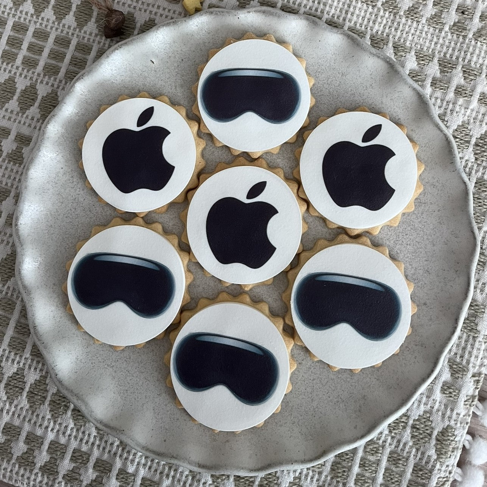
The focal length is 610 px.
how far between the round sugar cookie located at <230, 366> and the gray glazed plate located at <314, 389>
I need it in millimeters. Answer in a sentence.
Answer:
Going straight from the round sugar cookie located at <230, 366> to the gray glazed plate located at <314, 389> covers 51 millimeters.
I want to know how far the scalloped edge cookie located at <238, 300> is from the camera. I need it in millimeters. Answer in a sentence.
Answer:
The scalloped edge cookie located at <238, 300> sits 358 millimeters from the camera.
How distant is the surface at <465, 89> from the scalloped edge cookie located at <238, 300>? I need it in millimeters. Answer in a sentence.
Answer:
Measured in 3D, the distance from the scalloped edge cookie located at <238, 300> to the surface at <465, 89> is 188 millimeters.
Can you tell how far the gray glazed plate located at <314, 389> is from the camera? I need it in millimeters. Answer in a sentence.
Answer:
The z-distance from the camera to the gray glazed plate located at <314, 389> is 355 millimeters.
